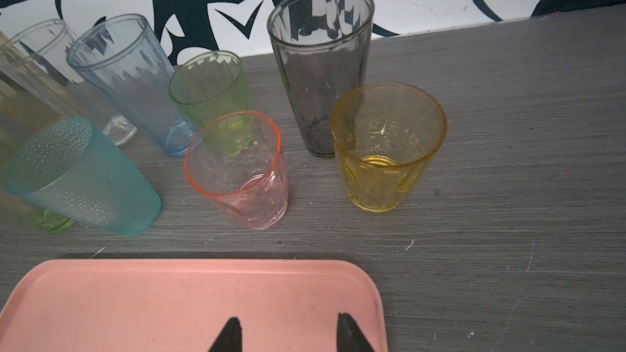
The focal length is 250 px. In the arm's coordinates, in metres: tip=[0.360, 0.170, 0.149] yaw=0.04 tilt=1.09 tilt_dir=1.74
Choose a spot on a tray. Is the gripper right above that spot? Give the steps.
Tray: at (141, 304)
Going straight down, the gripper lands at: (327, 346)
Offset right in the image ≈ -0.179 m
Offset up in the image ≈ 0.035 m
Image right, in the arm's axes = (cos(yaw), sin(yaw)) = (cos(0.04), sin(0.04)) = (0.999, 0.040)
Image up, in the arm's axes = (-sin(yaw), cos(yaw)) = (-0.040, 0.999)
Move = offset right × image right + offset up × image up = -0.179 × (0.999, 0.040) + 0.035 × (-0.040, 0.999) = (-0.180, 0.028) m
Goal = tip + move = (0.360, 0.170) + (-0.180, 0.028) = (0.180, 0.198) m
Length of the move = √((-0.180)² + 0.028²) = 0.182 m
Lined up (within 0.02 m)? 0.182 ≥ 0.02, so no
